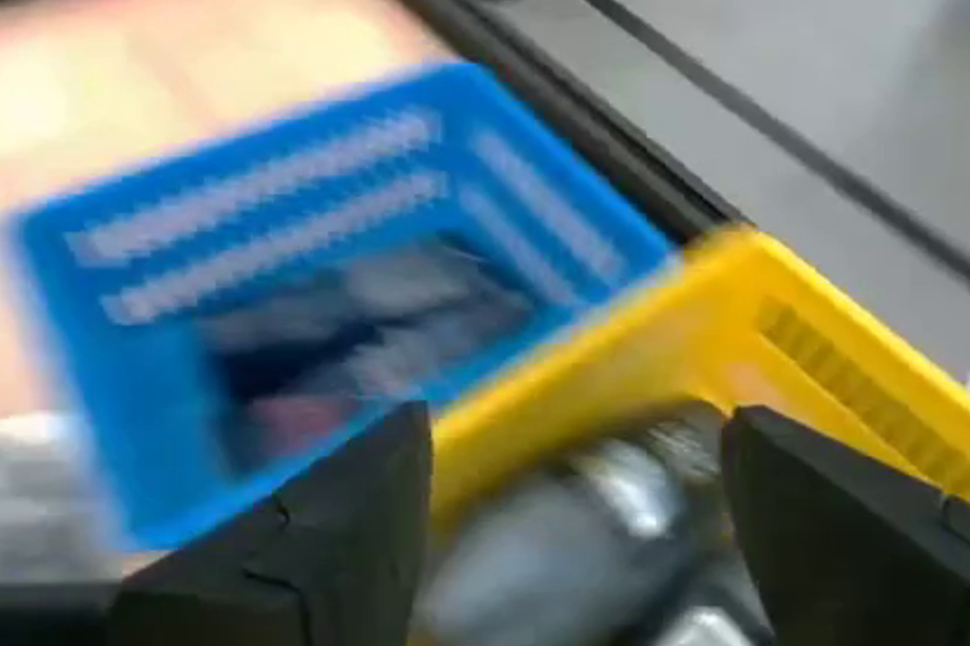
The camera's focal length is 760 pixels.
lateral correction for the blue bin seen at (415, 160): left
jaw tips to the blue bin forward along the approach axis (millimeters): 164
the blue bin height off gripper centerline, wrist view (millimeters; use signs: + is down): -9
